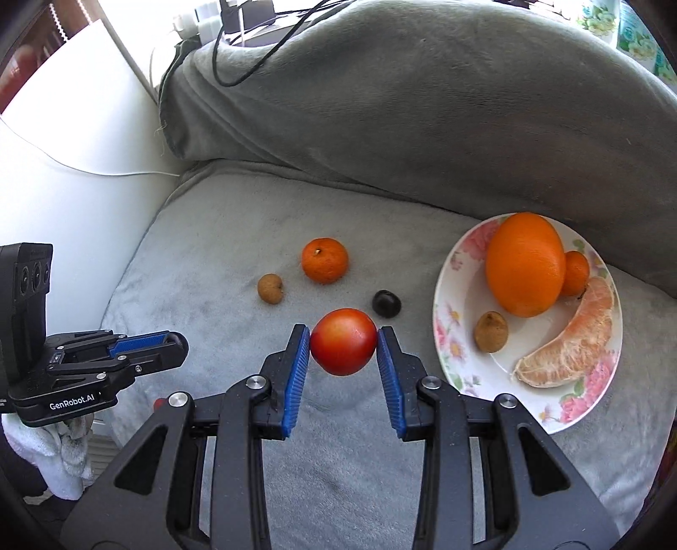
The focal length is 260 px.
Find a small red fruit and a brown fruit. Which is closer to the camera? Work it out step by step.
Small red fruit: at (344, 336), depth ≈ 11.2 cm
Brown fruit: at (269, 287), depth ≈ 22.8 cm
Compare the depths: 11.2 < 22.8
Answer: small red fruit
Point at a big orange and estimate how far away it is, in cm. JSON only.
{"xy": [525, 266], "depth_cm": 14.1}
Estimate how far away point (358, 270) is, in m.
0.235
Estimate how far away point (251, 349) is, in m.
0.224
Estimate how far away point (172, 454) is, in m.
0.043
